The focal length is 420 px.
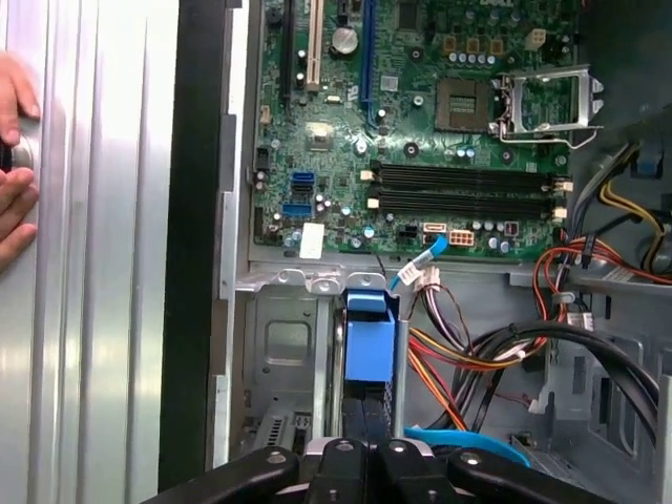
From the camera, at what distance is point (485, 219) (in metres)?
0.321

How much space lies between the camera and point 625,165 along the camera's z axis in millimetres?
307

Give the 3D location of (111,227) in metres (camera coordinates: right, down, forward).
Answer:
(-0.184, -0.025, 0.339)

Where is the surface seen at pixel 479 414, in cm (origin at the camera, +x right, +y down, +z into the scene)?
(11.5, 12.5, 33.0)

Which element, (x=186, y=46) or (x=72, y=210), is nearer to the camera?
(x=186, y=46)

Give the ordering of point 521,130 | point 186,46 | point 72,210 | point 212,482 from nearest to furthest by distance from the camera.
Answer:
point 212,482 → point 186,46 → point 521,130 → point 72,210

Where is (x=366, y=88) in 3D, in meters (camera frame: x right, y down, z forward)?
(0.024, -0.129, 0.316)

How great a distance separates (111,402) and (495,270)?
0.333m

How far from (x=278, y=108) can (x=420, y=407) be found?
0.264 meters

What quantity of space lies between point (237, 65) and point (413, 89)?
0.616ft

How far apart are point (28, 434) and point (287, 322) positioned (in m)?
0.234

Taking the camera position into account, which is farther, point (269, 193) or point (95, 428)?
point (95, 428)

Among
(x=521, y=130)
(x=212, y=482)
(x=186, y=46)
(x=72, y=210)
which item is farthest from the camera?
(x=72, y=210)

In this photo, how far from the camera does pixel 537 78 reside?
0.313 m

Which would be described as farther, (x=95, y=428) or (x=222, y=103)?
(x=95, y=428)

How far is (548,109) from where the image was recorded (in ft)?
1.057

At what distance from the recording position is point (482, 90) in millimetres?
320

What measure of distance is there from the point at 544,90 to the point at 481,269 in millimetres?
148

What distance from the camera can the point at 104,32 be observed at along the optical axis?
336mm

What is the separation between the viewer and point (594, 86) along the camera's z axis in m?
0.298

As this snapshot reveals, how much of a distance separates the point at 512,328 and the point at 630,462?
10.0cm

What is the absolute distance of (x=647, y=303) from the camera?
0.236 meters

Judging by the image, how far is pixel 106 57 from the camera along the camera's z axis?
33.7 centimetres
